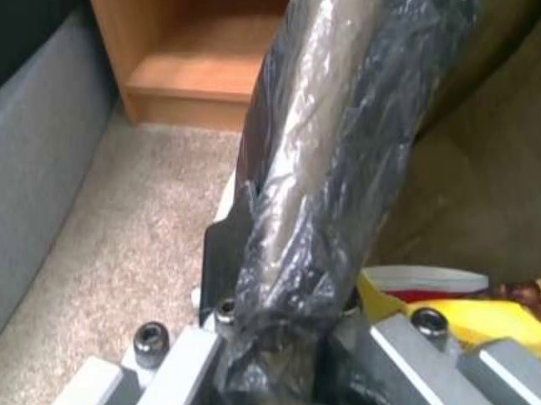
distance camera to the spot at <0, 238>	54.6 centimetres
the spot at <16, 333> range from camera	56.5 centimetres
closer to viewer the spot at <43, 302> vs the spot at <128, 122>	the spot at <43, 302>
